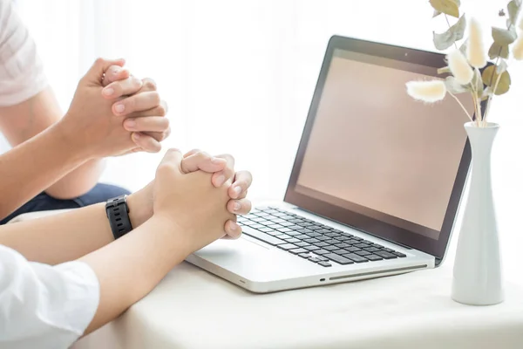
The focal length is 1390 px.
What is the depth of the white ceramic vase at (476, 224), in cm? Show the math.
Endpoints: (475, 121), (474, 305)
True span ~ 15.3 cm
Apparent span = sqrt((475 - 474)**2 + (305 - 121)**2) = 184 px
Depth = focal length * true span / apparent span = 1390 * 15.3 / 184 = 115.6 cm
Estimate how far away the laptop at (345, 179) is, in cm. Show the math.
Endpoints: (187, 259), (443, 259)
True span ~ 24.9 cm
Apparent span = 443 - 187 = 256 px
Depth = focal length * true span / apparent span = 1390 * 24.9 / 256 = 135.2 cm
